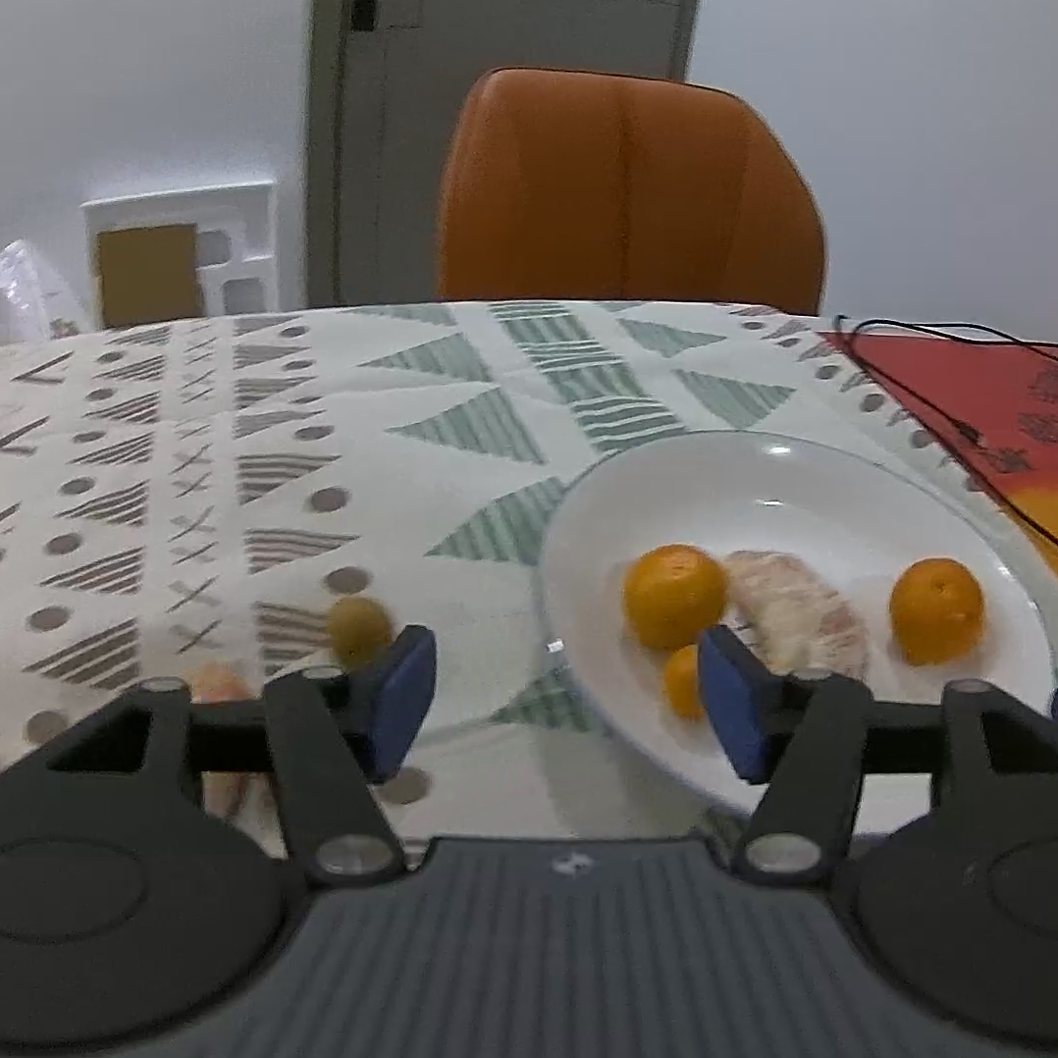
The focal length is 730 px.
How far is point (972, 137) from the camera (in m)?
0.89
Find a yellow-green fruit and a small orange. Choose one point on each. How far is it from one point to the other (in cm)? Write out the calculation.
Yellow-green fruit: at (357, 620), depth ≈ 24.2 cm
Small orange: at (673, 594), depth ≈ 25.5 cm
Gap in the image plane ≈ 11.1 cm
Depth gap = 25.5 - 24.2 = 1.3 cm
Total distance = √(gap in the image plane² + depth gap²) = √(11.1² + 1.3²) = 11.2 cm
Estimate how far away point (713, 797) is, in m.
0.18
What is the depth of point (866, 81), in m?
1.07
